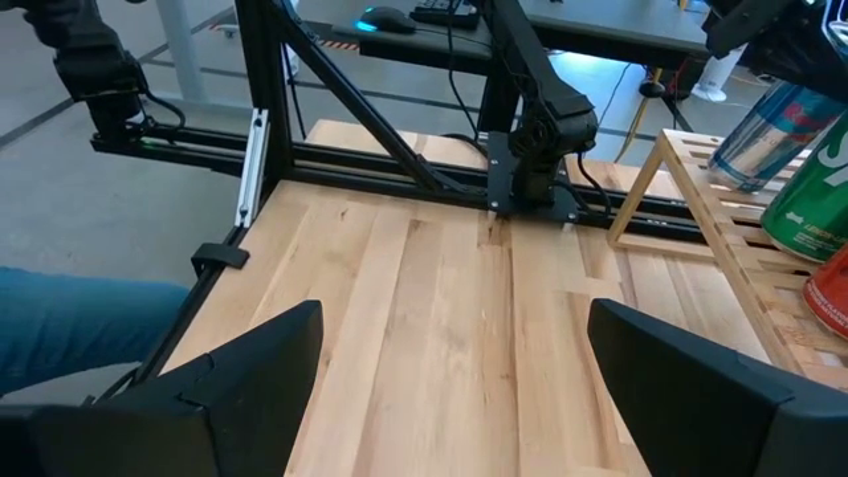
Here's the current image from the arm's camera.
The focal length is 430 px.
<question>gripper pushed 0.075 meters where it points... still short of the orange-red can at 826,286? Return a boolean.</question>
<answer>true</answer>
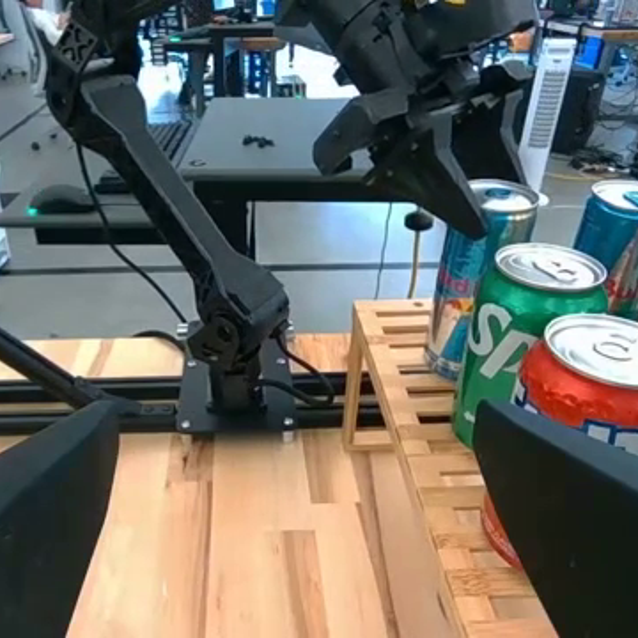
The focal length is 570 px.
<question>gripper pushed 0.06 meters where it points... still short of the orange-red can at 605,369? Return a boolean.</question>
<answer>true</answer>
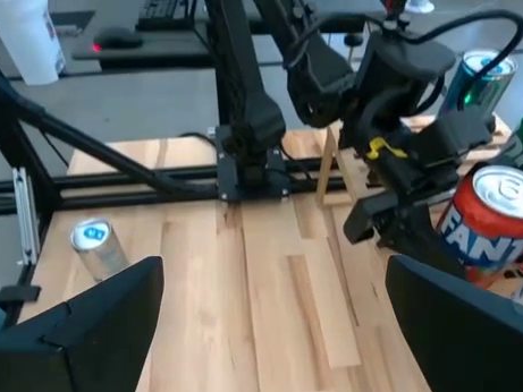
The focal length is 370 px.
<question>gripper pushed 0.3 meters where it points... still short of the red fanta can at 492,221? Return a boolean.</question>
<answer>false</answer>
